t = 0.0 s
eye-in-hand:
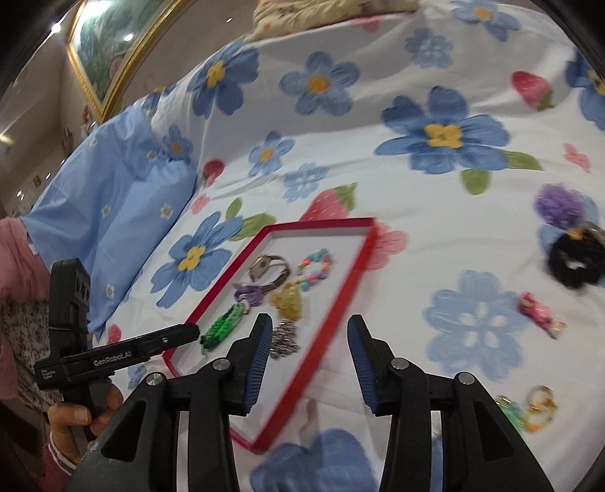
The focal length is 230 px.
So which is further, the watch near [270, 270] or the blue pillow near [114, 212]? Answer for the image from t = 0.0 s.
blue pillow

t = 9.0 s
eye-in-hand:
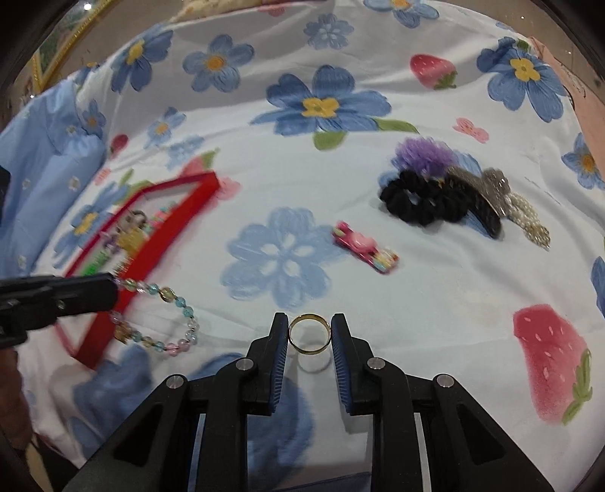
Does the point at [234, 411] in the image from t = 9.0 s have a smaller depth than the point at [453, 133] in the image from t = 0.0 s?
Yes.

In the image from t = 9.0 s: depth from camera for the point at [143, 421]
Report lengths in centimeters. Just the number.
4.5

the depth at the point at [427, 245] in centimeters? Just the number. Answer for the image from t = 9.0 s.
17.3

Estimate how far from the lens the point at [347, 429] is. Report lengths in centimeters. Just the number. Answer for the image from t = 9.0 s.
9.2

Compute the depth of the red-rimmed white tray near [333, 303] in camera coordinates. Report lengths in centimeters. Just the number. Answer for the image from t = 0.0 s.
21.2

